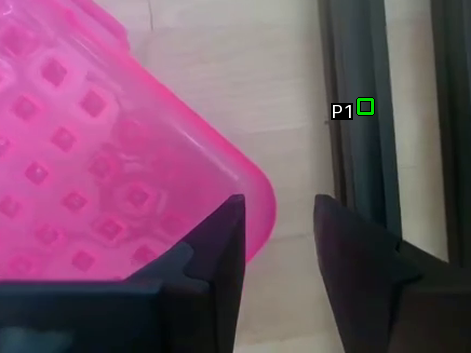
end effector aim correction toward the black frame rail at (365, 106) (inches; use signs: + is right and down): 1.5, -1.0
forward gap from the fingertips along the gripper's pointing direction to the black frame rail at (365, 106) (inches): 1.7
